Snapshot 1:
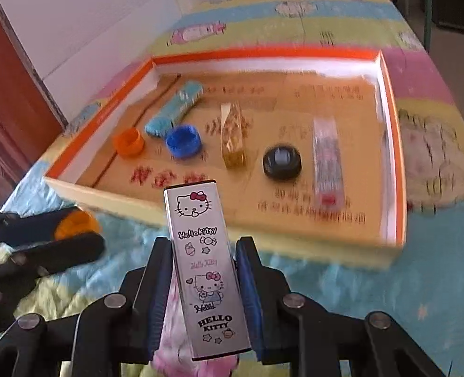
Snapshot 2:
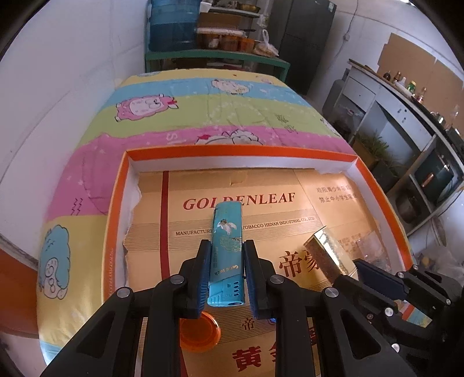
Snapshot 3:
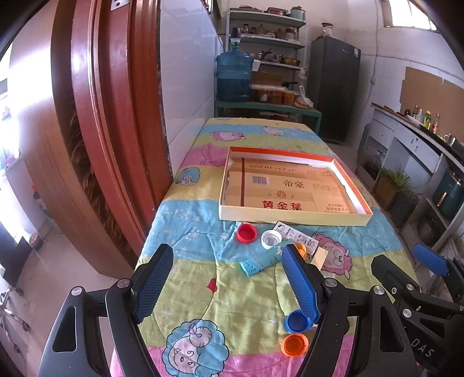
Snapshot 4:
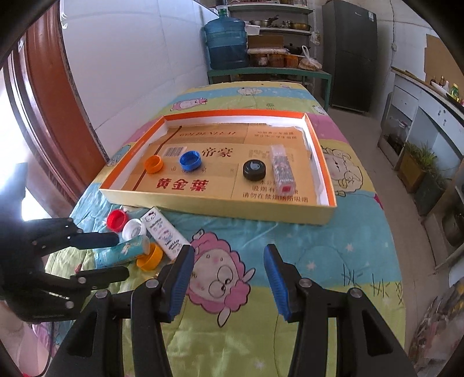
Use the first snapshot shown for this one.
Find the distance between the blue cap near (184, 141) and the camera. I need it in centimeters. Approx. 26.0 cm.
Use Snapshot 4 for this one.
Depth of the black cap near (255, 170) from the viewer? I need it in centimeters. Approx. 21.6 cm.
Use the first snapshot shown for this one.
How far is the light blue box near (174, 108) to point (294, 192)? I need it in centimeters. Approx. 15.4 cm.
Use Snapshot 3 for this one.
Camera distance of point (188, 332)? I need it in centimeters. Approx. 15.9 cm.
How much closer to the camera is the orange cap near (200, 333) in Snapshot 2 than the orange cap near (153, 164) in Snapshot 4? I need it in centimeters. 17.1 cm.
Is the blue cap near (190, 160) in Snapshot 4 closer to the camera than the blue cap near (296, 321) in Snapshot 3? No.
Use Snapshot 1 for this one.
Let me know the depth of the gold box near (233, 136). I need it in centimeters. Approx. 23.9 cm.
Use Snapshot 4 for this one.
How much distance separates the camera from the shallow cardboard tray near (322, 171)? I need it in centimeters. Approx. 19.5 cm.
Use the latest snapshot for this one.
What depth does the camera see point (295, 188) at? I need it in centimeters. Approx. 19.3 cm.
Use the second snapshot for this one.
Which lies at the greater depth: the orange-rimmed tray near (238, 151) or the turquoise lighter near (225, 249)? The orange-rimmed tray.
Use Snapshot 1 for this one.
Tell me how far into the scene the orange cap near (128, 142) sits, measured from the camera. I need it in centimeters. Approx. 28.2 cm.
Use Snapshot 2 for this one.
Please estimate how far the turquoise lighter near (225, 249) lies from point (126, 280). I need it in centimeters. Approx. 7.7 cm.
